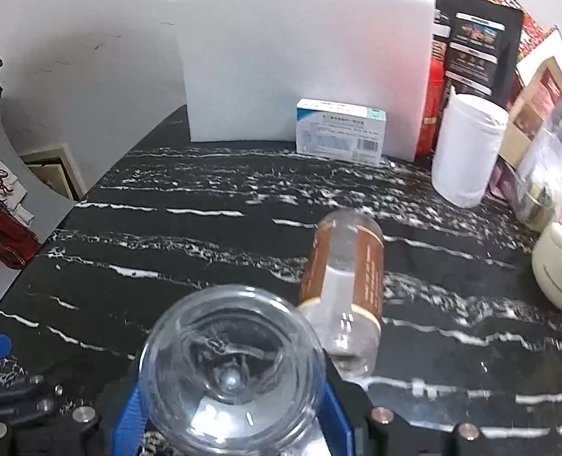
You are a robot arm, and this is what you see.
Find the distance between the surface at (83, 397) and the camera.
The surface at (83, 397) lies at roughly 17.9 cm from the camera.
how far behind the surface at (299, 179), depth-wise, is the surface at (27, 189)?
Subtracting the depth of the surface at (299, 179) from that of the surface at (27, 189) gives 32.0 cm.
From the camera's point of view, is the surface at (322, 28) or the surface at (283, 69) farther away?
Seen from the camera, of the surface at (283, 69) and the surface at (322, 28) the further one is the surface at (283, 69).
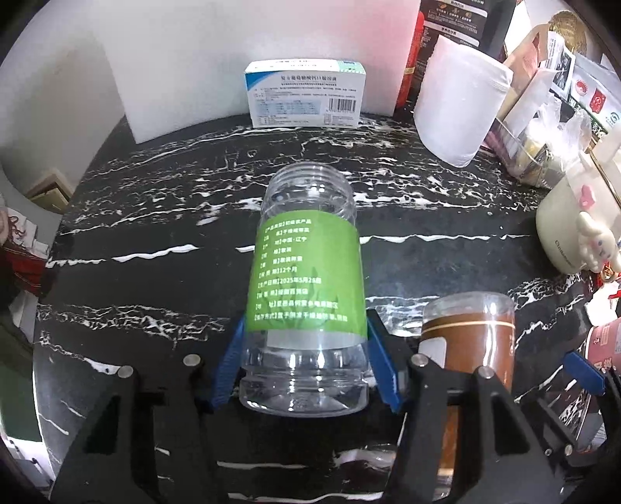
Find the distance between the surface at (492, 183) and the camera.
The surface at (492, 183) lies at roughly 21.5 cm from the camera.
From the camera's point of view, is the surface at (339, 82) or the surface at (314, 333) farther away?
Seen from the camera, of the surface at (314, 333) and the surface at (339, 82) the further one is the surface at (339, 82).
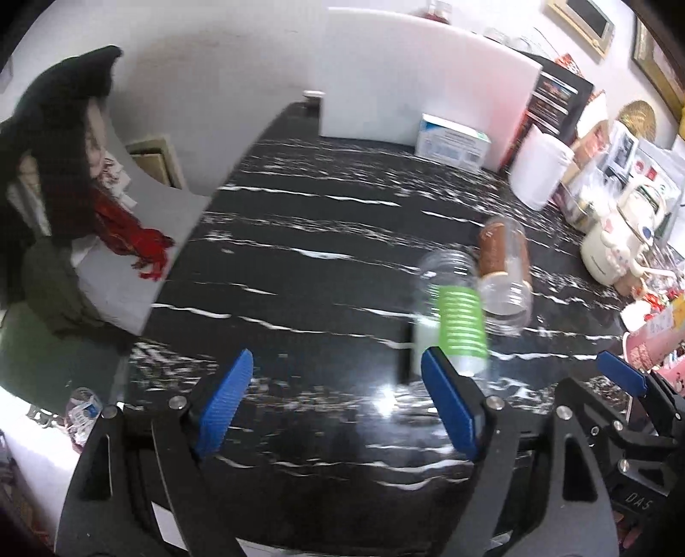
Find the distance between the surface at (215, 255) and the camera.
The surface at (215, 255) lies at roughly 26.8 cm from the camera.
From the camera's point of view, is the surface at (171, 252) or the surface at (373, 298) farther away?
Seen from the camera, of the surface at (373, 298) and the surface at (171, 252) the further one is the surface at (171, 252).
